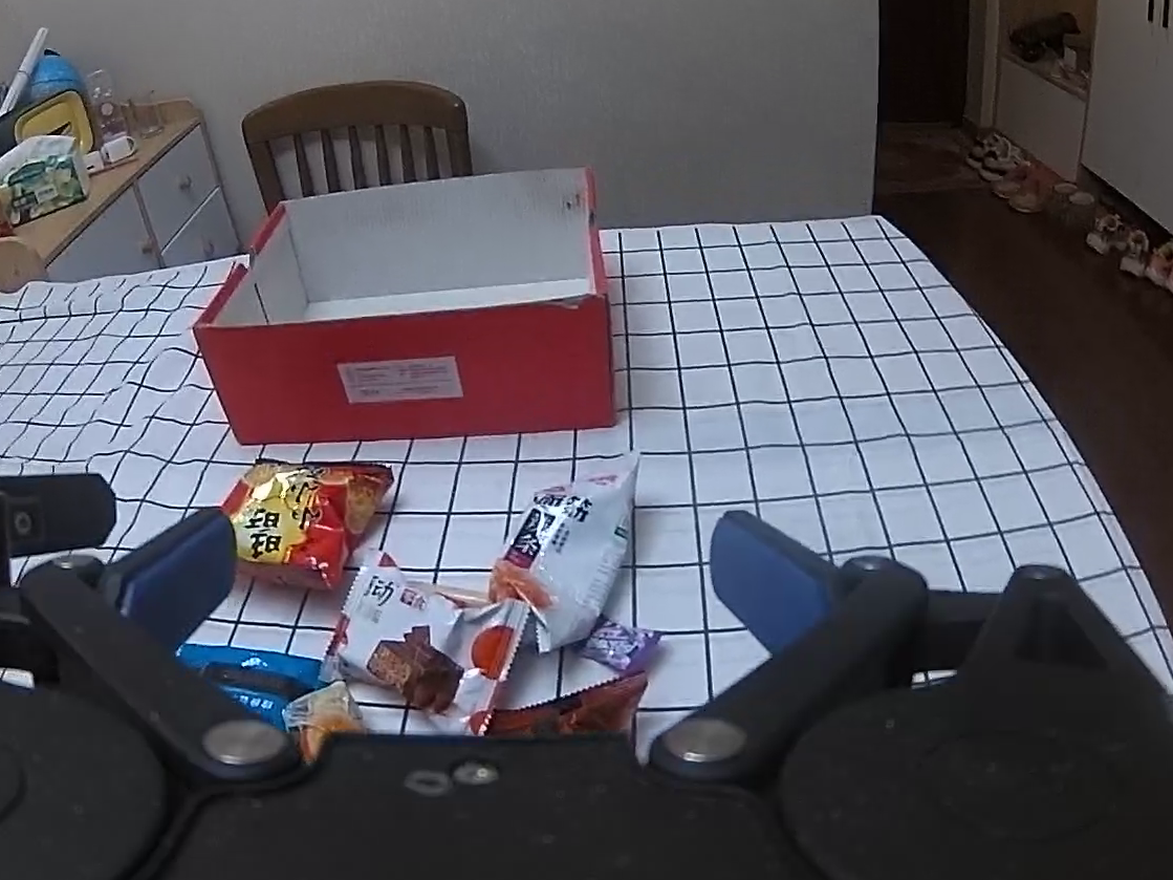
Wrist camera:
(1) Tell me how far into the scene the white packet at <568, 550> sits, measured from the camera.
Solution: 41 centimetres
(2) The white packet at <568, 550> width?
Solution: 6 centimetres
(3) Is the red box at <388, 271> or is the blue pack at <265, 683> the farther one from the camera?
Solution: the red box
